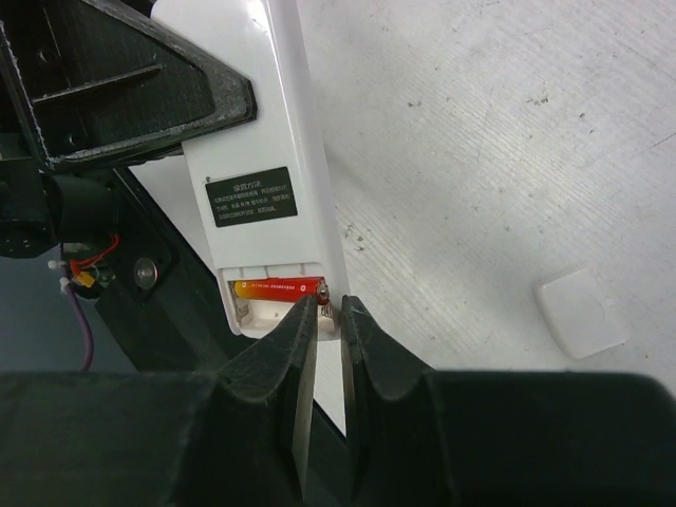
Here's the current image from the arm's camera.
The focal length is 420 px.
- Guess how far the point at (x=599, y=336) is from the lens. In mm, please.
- 245mm
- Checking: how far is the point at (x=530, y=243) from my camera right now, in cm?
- 26cm
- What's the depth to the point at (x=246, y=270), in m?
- 0.16m
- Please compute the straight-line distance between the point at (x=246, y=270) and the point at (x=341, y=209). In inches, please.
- 7in
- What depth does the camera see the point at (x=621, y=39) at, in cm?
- 24cm
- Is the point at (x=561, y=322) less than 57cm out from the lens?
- Yes
